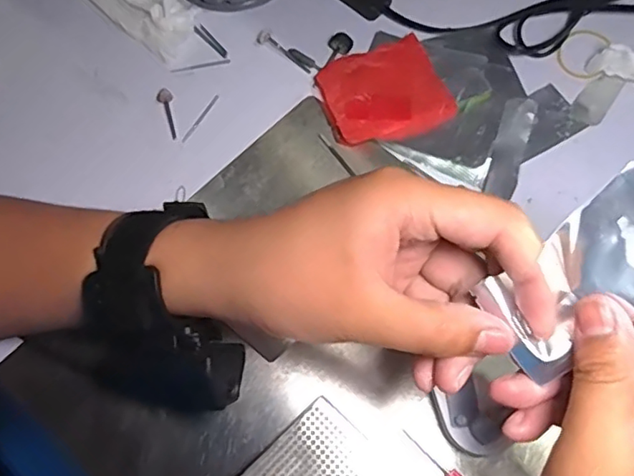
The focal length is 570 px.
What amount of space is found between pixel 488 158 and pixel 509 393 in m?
0.19

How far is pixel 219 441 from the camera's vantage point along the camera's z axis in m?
0.31

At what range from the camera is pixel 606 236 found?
0.22m

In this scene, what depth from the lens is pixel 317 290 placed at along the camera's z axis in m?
0.23

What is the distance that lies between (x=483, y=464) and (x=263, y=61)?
11.96 inches

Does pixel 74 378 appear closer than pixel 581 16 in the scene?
Yes

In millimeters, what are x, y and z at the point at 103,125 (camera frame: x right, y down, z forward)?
(-150, -79, 399)

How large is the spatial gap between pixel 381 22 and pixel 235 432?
12.14 inches

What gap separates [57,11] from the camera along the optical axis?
436 mm

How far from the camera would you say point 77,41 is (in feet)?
1.40

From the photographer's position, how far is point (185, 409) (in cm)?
31.7

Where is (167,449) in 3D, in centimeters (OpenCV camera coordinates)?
(-8.2, 11.6, 31.0)

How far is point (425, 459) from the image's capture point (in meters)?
0.31

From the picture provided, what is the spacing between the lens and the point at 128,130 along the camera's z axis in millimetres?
395

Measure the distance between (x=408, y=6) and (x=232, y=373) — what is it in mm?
313

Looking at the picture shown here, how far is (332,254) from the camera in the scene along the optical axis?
9.01 inches

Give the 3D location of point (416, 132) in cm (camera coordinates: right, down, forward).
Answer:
(6.7, -7.1, 38.7)

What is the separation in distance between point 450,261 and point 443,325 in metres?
0.04

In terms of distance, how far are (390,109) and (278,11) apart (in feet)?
0.42

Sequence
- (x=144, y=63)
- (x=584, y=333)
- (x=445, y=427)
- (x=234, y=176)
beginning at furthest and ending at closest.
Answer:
(x=144, y=63) > (x=234, y=176) > (x=445, y=427) > (x=584, y=333)

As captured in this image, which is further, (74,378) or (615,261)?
(74,378)

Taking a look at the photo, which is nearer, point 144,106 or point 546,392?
point 546,392

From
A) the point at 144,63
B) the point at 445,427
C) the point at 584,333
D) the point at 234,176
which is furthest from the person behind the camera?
the point at 144,63
